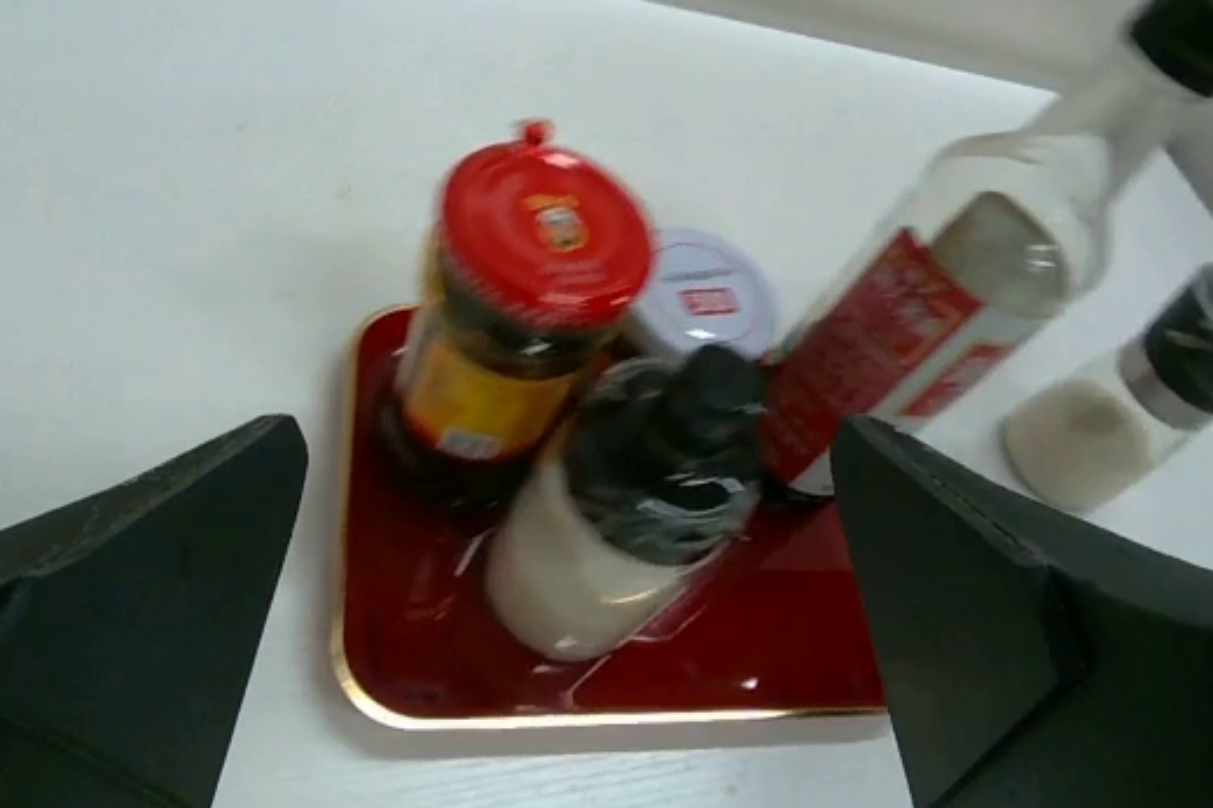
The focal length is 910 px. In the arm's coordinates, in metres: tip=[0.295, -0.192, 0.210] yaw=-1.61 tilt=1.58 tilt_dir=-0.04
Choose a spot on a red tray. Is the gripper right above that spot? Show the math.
Red tray: pixel (763, 643)
Where the gripper would land: (366, 754)
Gap right in the image ~ 0.146 m
Gap up in the image ~ 0.054 m
Image right, in the arm's axes = (cos(yaw), sin(yaw)) = (cos(-1.61), sin(-1.61)) = (-0.039, -0.999)
Image up, in the arm's axes = (-sin(yaw), cos(yaw)) = (0.999, -0.039)
Move = gap right * image right + gap up * image up = 0.146 * (-0.039, -0.999) + 0.054 * (0.999, -0.039) = (0.048, -0.148) m
Target = tip + move = (0.295, -0.192) + (0.048, -0.148) = (0.343, -0.340) m
Length of the move = sqrt(0.048**2 + (-0.148)**2) = 0.156 m
Lined up (within 0.02 m)? 0.156 >= 0.02, so no
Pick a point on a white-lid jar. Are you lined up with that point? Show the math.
White-lid jar: pixel (706, 293)
Where the gripper would land: (366, 754)
Gap right in the image ~ 0.082 m
Gap up in the image ~ 0.137 m
Image right, in the arm's axes = (cos(yaw), sin(yaw)) = (cos(-1.61), sin(-1.61)) = (-0.039, -0.999)
Image up, in the arm's axes = (-sin(yaw), cos(yaw)) = (0.999, -0.039)
Move = gap right * image right + gap up * image up = 0.082 * (-0.039, -0.999) + 0.137 * (0.999, -0.039) = (0.134, -0.087) m
Target = tip + move = (0.295, -0.192) + (0.134, -0.087) = (0.429, -0.279) m
Length of the move = sqrt(0.134**2 + (-0.087)**2) = 0.160 m
Lined up (within 0.02 m)? 0.160 >= 0.02, so no
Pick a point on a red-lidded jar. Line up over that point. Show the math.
Red-lidded jar: pixel (541, 251)
Where the gripper would land: (366, 754)
Gap right in the image ~ 0.009 m
Gap up in the image ~ 0.096 m
Image right, in the arm's axes = (cos(yaw), sin(yaw)) = (cos(-1.61), sin(-1.61)) = (-0.039, -0.999)
Image up, in the arm's axes = (-sin(yaw), cos(yaw)) = (0.999, -0.039)
Move = gap right * image right + gap up * image up = 0.009 * (-0.039, -0.999) + 0.096 * (0.999, -0.039) = (0.096, -0.013) m
Target = tip + move = (0.295, -0.192) + (0.096, -0.013) = (0.391, -0.205) m
Length of the move = sqrt(0.096**2 + (-0.013)**2) = 0.097 m
Lined up before the move (within 0.02 m)? 0.097 >= 0.02, so no
